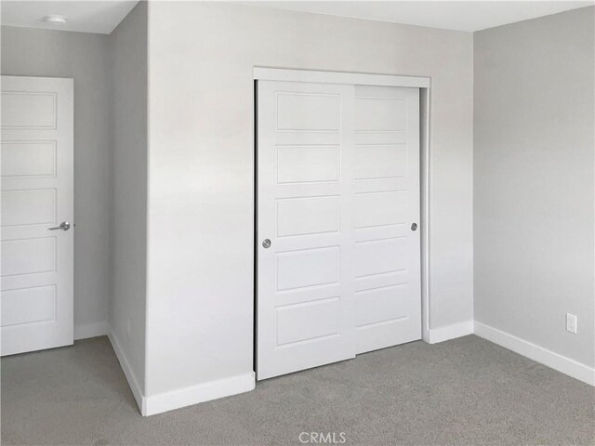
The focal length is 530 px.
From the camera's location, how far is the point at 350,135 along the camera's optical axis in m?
3.60

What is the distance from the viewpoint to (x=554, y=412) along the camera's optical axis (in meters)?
3.02

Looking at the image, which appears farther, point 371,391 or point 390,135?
point 390,135

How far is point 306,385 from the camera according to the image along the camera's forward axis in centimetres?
335

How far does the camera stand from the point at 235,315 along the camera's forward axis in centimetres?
324

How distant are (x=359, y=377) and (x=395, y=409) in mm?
448

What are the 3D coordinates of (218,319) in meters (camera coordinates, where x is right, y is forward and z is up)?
(-0.48, 3.17, -0.58)

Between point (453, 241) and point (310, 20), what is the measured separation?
1.96 metres

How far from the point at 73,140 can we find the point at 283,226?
179cm

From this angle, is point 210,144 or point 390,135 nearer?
point 210,144

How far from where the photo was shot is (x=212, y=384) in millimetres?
3174

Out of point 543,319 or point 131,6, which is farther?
point 543,319

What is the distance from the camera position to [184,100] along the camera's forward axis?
2975mm

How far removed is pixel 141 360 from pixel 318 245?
4.33 ft

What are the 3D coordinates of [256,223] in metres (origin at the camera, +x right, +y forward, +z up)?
(-0.26, 3.32, 0.00)

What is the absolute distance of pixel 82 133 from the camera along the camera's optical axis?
4.02 m

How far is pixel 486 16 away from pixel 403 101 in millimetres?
776

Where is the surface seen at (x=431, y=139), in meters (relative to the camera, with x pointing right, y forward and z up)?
(1.00, 3.93, 0.62)

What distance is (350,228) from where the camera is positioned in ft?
12.0

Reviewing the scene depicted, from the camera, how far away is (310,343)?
141 inches

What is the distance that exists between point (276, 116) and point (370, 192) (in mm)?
930
